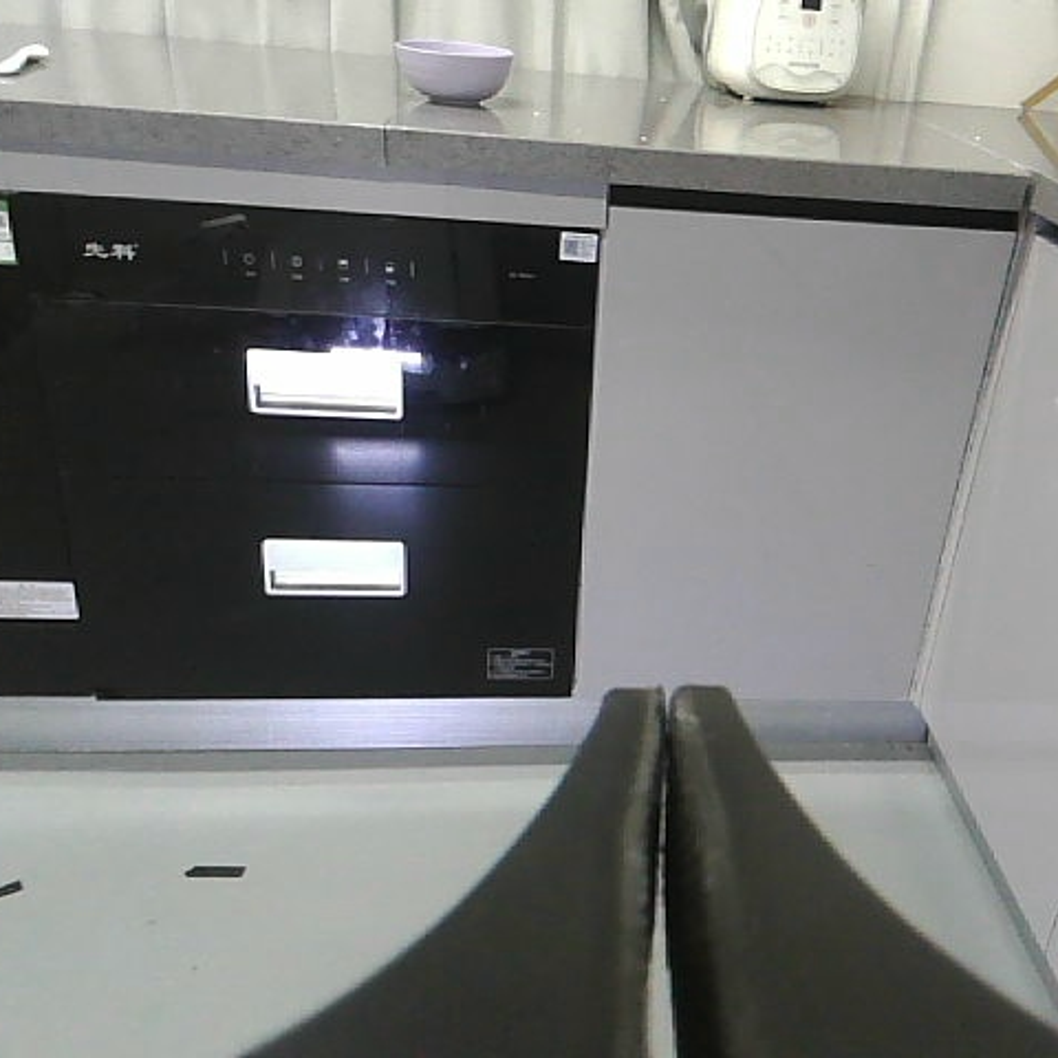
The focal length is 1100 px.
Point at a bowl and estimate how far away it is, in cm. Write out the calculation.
Position in the image: (455, 71)
Edges: (402, 71), (508, 71)
Size in the image = 508 - 402 = 106 px
Real size: about 11.8 cm
Distance = focal length * real size / size in the image = 1100 * 11.8 / 106 = 122.5 cm
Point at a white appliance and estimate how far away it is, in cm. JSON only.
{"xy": [772, 49], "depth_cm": 151.3}
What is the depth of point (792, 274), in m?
1.227
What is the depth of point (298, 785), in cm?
144.1
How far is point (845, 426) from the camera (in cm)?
131.8
